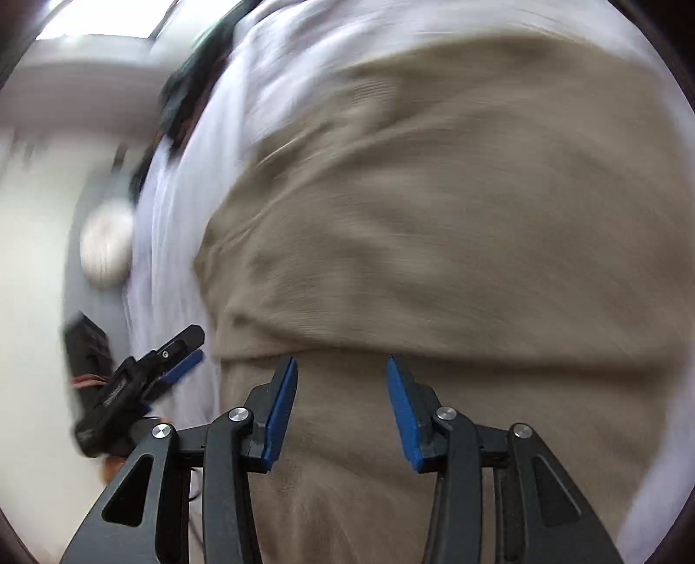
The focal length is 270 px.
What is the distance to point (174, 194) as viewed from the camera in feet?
1.423

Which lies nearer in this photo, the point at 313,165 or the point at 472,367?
the point at 472,367

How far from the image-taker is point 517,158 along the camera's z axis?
90 millimetres

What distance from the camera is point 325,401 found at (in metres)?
0.169

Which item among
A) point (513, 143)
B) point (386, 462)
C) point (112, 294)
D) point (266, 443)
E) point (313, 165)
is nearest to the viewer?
point (266, 443)

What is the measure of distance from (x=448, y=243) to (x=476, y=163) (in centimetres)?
4.3

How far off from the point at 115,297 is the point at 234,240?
3.857 feet

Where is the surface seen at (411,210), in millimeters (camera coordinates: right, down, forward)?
(35, -43, 128)

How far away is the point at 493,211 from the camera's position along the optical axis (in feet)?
0.332

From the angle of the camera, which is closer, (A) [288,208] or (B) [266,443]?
(B) [266,443]

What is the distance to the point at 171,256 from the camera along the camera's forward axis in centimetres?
41.5

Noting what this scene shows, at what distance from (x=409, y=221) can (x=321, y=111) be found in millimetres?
122

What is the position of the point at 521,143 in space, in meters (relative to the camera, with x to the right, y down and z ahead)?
(0.083, -0.070, 0.087)

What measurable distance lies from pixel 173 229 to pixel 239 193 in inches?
10.47

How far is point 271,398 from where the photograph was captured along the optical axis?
85 mm

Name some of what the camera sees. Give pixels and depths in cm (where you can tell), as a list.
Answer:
- round white cushion (107, 247)
- sweater (435, 239): 12.0 cm

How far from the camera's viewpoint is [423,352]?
126 mm

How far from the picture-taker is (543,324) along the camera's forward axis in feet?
0.287
